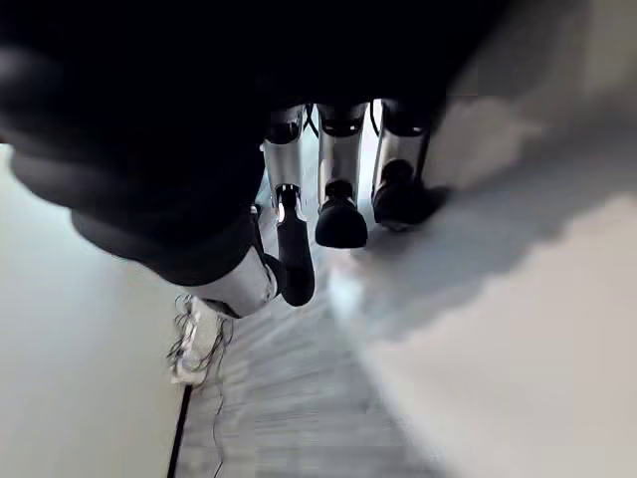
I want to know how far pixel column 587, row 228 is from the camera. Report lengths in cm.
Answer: 13.2 cm
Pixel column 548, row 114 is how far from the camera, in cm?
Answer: 15.2 cm
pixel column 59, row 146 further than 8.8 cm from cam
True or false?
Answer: False
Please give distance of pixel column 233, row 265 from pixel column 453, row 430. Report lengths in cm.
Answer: 15.3 cm
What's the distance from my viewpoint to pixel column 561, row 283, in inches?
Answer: 5.4 in
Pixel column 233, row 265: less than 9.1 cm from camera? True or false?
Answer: False
